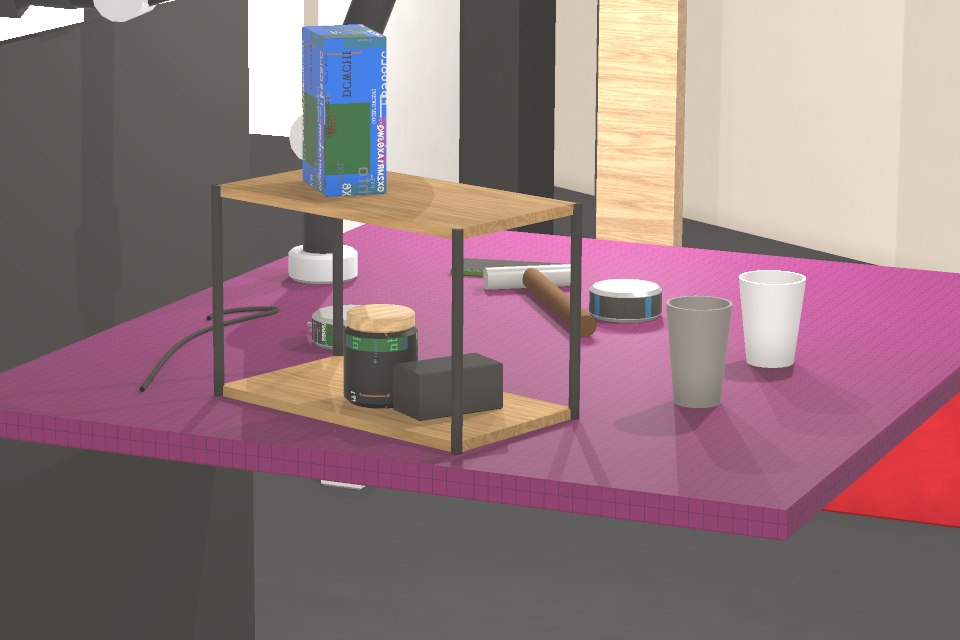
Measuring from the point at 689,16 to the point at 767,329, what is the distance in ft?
13.743

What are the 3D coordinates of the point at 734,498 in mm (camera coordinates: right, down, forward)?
(238, 167, 2902)

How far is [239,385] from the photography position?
10.691 ft

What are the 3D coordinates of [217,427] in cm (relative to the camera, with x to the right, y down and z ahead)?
(-26.5, 10.9, 313.7)

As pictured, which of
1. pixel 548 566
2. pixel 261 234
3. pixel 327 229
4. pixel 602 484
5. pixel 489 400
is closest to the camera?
pixel 602 484

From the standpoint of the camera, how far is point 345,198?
3.145m

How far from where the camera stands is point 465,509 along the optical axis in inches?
203.92

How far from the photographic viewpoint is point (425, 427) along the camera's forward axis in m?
3.099

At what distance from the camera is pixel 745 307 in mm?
3389

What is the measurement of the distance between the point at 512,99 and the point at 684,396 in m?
2.805

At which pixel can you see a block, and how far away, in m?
[433, 386], 3.122 m

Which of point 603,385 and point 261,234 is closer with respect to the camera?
point 603,385

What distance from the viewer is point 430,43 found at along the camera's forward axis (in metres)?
5.364

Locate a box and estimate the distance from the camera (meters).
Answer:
(344, 109), 3.138 meters

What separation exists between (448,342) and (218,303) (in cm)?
35.8

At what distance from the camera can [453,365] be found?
3023 mm

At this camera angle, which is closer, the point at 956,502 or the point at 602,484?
the point at 602,484

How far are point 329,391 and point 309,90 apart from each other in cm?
31.5

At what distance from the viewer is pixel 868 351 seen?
3.469 m
